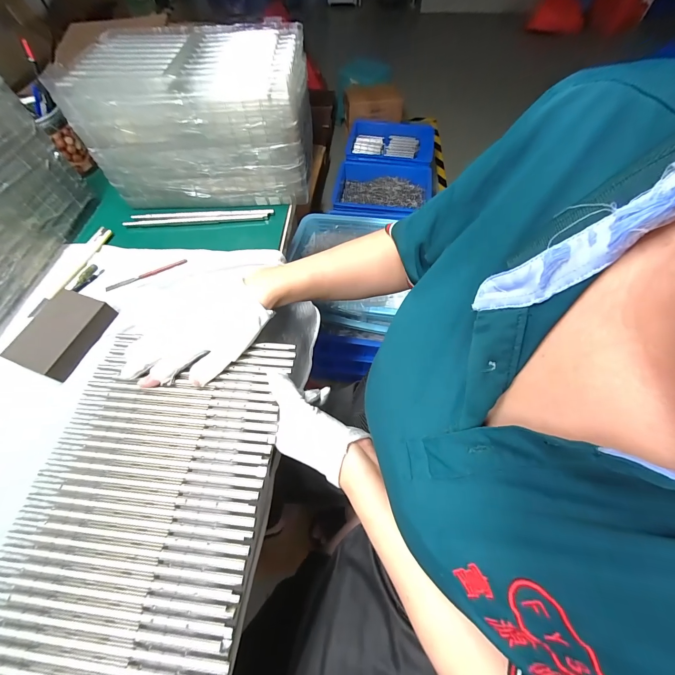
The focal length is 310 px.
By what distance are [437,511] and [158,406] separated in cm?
28.1

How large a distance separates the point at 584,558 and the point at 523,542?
0.084 ft

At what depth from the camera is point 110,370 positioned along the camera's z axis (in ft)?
1.125

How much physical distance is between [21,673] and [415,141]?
6.154 feet

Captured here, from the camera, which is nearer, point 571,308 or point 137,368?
point 571,308

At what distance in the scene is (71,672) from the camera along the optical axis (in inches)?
8.82

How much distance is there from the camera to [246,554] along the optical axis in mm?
257

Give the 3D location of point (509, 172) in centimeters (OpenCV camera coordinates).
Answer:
(11.9, -11.4, 21.5)

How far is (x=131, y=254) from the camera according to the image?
0.421 meters

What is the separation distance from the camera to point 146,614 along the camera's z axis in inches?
9.45

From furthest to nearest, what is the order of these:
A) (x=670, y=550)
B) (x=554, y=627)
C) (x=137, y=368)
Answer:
(x=137, y=368), (x=554, y=627), (x=670, y=550)

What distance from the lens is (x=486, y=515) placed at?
177 millimetres

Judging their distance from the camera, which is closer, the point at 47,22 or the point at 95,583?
the point at 95,583

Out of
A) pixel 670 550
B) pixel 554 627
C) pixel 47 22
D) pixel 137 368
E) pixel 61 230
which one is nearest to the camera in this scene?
pixel 670 550

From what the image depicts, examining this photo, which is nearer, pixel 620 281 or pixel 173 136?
pixel 620 281

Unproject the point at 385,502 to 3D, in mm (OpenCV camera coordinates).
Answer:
(40, 136, 257)

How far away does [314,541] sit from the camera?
0.720 metres

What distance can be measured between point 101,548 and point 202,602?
0.323ft

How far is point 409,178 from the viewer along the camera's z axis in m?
1.394

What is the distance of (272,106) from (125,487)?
42.8 cm

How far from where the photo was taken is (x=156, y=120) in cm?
36.4

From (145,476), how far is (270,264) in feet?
0.903

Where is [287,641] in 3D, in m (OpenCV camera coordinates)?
(-0.067, 0.405, 0.414)
